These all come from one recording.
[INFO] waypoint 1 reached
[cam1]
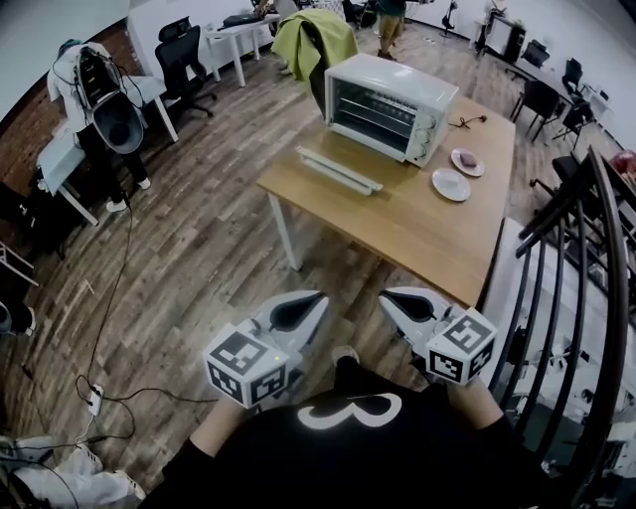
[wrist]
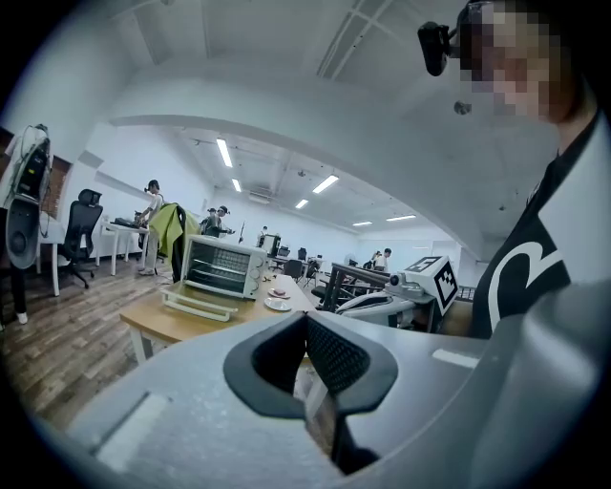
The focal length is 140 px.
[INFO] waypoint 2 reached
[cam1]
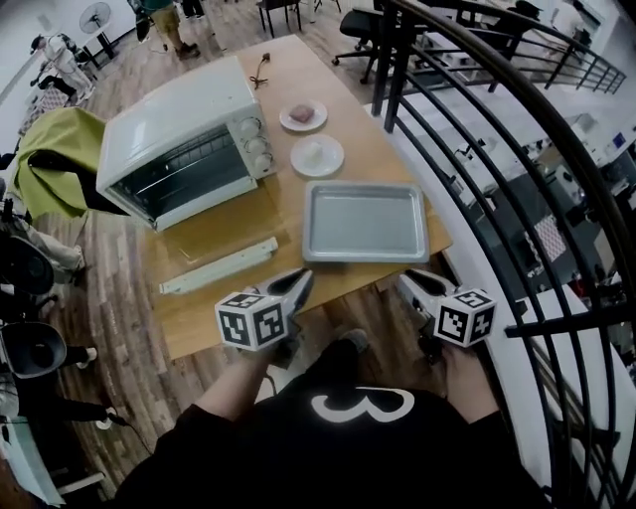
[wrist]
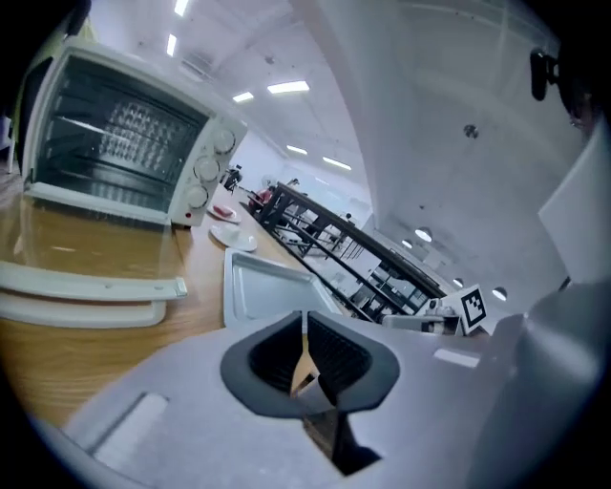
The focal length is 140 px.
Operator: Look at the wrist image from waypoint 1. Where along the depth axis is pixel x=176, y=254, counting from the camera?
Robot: 2.3 feet
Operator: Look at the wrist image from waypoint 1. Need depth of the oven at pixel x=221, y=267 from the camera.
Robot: 2.4 feet
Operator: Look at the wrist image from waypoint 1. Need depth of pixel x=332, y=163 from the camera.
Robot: 5.4 feet
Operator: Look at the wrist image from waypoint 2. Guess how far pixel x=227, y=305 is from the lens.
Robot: 0.7 feet
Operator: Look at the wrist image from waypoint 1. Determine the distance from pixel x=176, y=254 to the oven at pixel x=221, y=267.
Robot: 1.0 feet
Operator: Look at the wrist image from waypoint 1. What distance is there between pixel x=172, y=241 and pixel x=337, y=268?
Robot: 4.7 feet
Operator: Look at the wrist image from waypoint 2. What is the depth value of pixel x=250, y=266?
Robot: 1.2 feet
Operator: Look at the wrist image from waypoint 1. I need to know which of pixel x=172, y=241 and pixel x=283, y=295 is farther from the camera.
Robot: Pixel x=283, y=295
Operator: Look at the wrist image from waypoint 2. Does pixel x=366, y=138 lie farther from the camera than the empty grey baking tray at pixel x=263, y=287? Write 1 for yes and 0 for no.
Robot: 1
